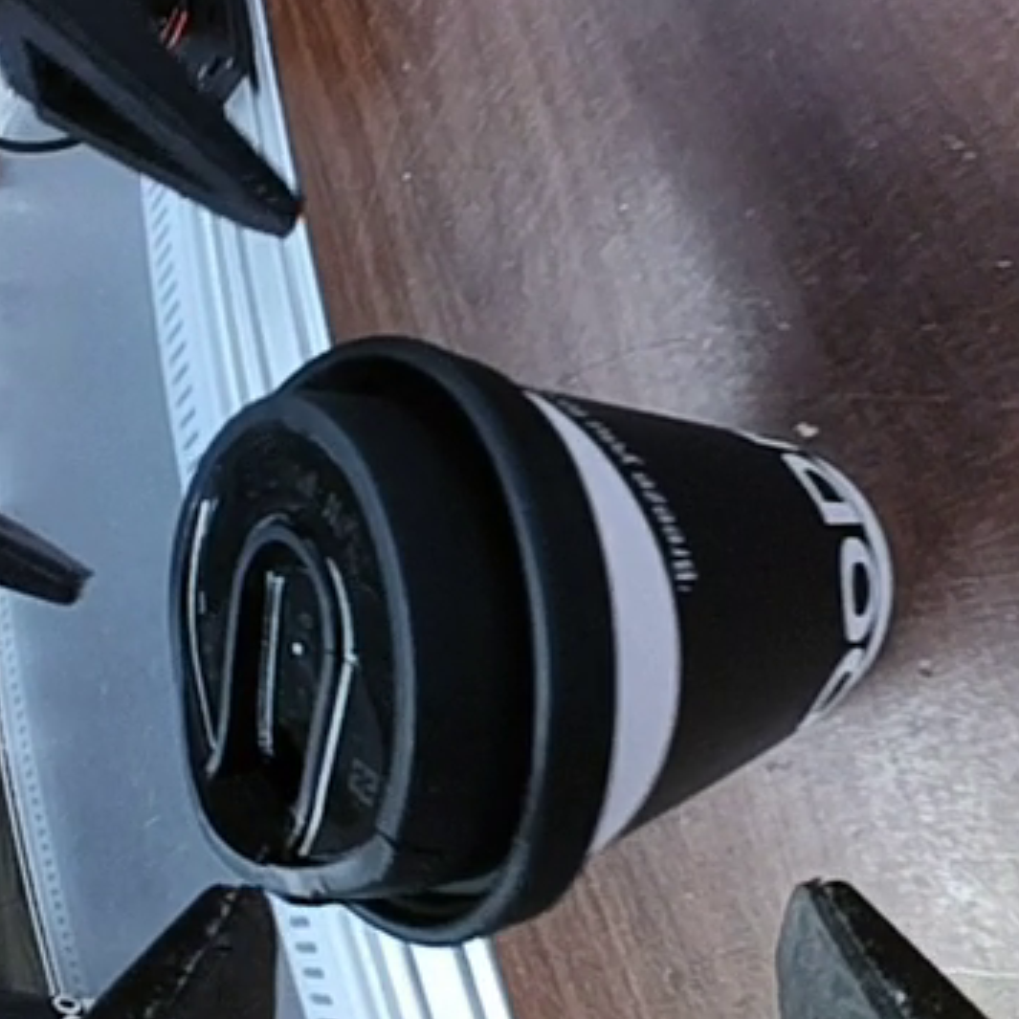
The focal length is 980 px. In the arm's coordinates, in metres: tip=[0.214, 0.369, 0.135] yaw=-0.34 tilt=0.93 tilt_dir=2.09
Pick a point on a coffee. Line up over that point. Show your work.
Coffee: at (526, 632)
Going straight down, the gripper lands at: (955, 743)
Gap right in the image ~ -0.006 m
Gap up in the image ~ 0.033 m
Image right, in the arm's axes = (cos(yaw), sin(yaw)) = (cos(-0.34), sin(-0.34)) = (0.943, -0.333)
Image up, in the arm's axes = (-sin(yaw), cos(yaw)) = (0.333, 0.943)
Move = gap right * image right + gap up * image up = -0.006 * (0.943, -0.333) + 0.033 * (0.333, 0.943) = (0.005, 0.033) m
New position = tip + move = (0.214, 0.369) + (0.005, 0.033) = (0.219, 0.402) m
Length of the move = sqrt(0.005**2 + 0.033**2) = 0.033 m
Already lined up (within 0.02 m)? 0.033 >= 0.02, so no
